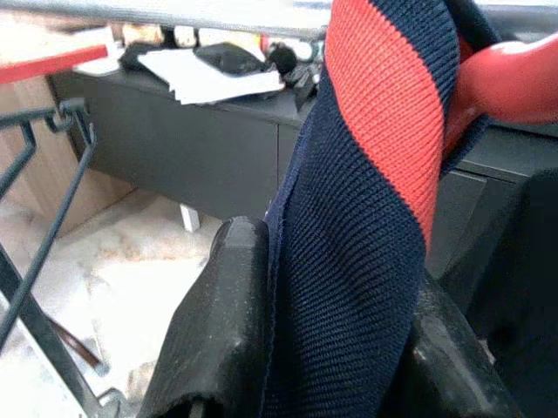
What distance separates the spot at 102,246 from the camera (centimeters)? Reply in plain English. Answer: About 117.5 cm from the camera.
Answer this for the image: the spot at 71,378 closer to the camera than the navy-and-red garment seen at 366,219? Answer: no
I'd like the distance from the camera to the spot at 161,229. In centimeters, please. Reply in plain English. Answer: 124.1 cm, roughly.
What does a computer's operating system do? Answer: It manages the computer's hardware and lets other programs run on it.
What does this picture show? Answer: It shows a close-up of ribbed navy and red fabric between dark gripper fingers, with a long dark cabinet in the background.
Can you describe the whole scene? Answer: A piece of ribbed cloth hangs close to the camera, beside a shiny red object and dark gripper fingers. Behind it is a low, dark cabinet with assorted items on top, standing on a pale marbled floor. A dark metal frame is visible on the left.
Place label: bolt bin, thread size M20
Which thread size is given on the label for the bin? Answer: The label gives the thread size as M20.
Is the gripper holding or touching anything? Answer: Yes, its dark fingers are at a piece of ribbed navy and red fabric.
